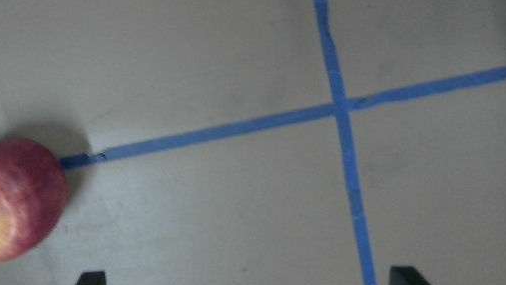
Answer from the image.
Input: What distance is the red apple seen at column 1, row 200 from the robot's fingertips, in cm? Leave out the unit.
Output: 18.9
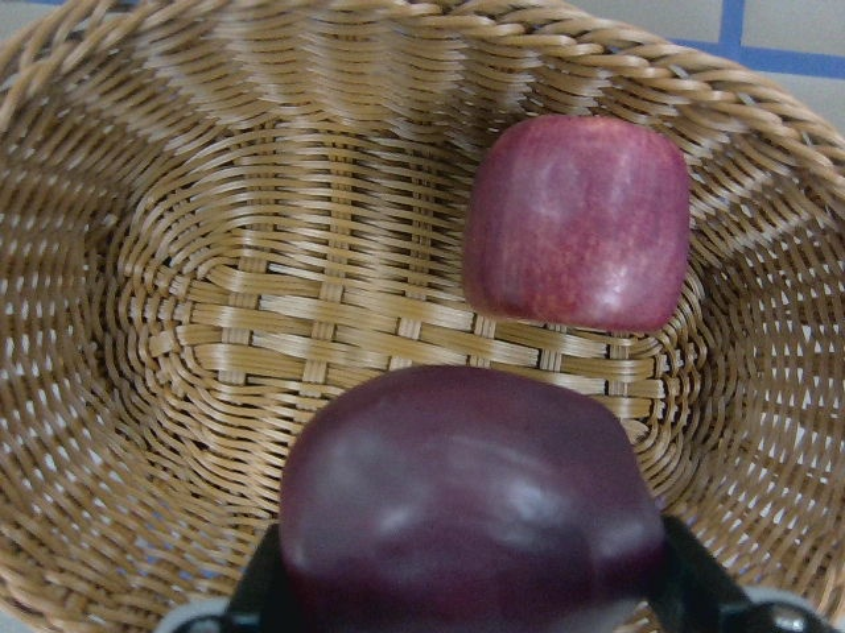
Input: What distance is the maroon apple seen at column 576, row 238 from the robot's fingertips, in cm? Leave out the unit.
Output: 9.0
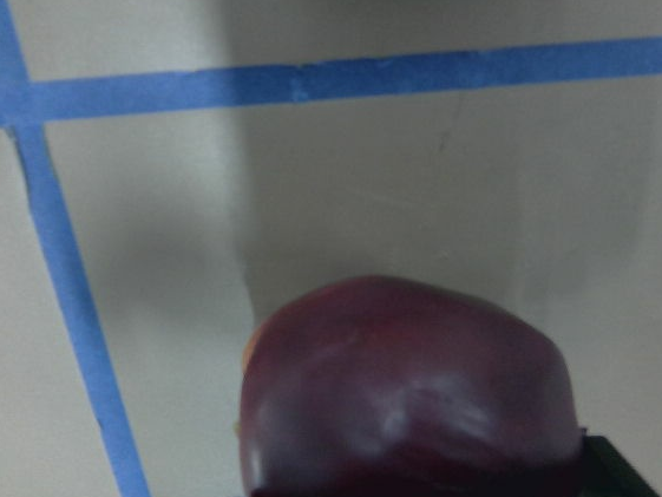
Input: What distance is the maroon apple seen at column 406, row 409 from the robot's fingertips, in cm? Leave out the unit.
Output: 3.8
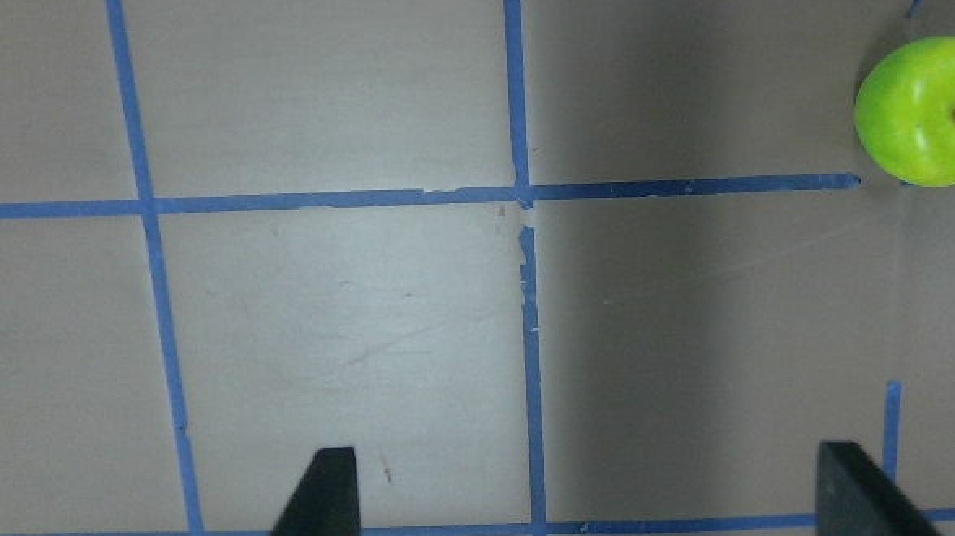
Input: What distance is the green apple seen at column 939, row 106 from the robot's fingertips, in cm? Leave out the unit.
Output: 34.1
